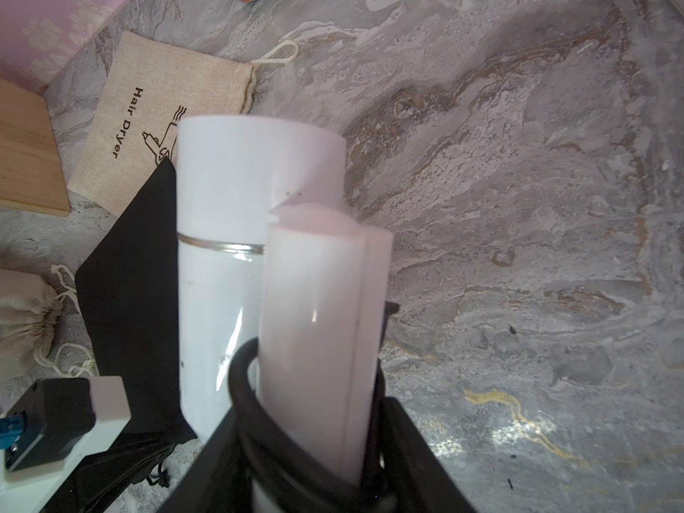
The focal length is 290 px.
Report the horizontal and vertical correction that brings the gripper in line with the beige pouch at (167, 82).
left: 18.0 cm and up: 10.3 cm
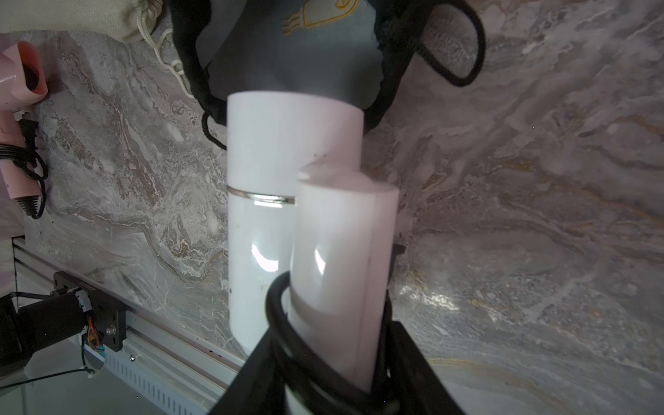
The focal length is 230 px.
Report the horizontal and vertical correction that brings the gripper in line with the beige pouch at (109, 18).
left: 22.2 cm and up: 13.8 cm
